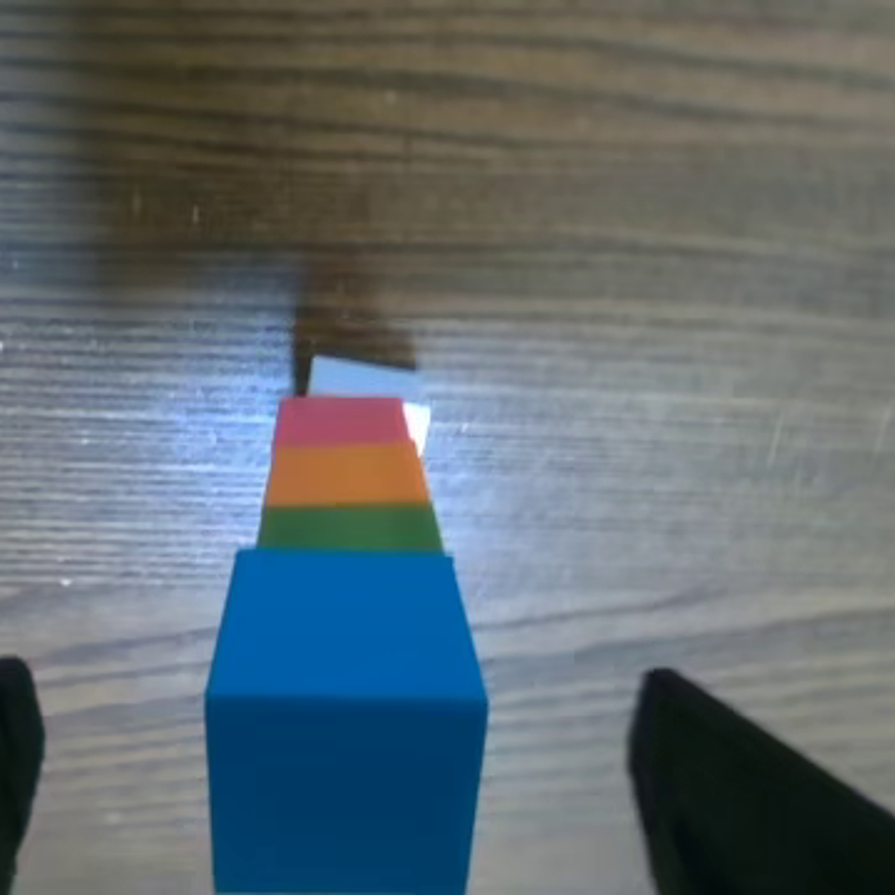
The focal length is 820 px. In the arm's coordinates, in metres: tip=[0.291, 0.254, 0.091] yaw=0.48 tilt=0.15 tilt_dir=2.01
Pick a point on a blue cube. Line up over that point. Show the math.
Blue cube: at (344, 707)
Going straight down, the gripper lands at: (334, 705)
Gap right in the image ≈ 0.001 m
Gap up in the image ≈ 0.008 m
Image right, in the arm's axes = (cos(yaw), sin(yaw)) = (cos(0.48), sin(0.48)) = (0.887, 0.462)
Image up, in the arm's axes = (-sin(yaw), cos(yaw)) = (-0.462, 0.887)
Move = gap right · image right + gap up · image up = 0.001 · (0.887, 0.462) + 0.008 · (-0.462, 0.887) = (-0.003, 0.008) m
New position = tip + move = (0.291, 0.254) + (-0.003, 0.008) = (0.288, 0.262) m
Length of the move = √((-0.003)² + 0.008²) = 0.009 m
Lined up to begin with (within 0.02 m)? 0.009 < 0.02, so yes
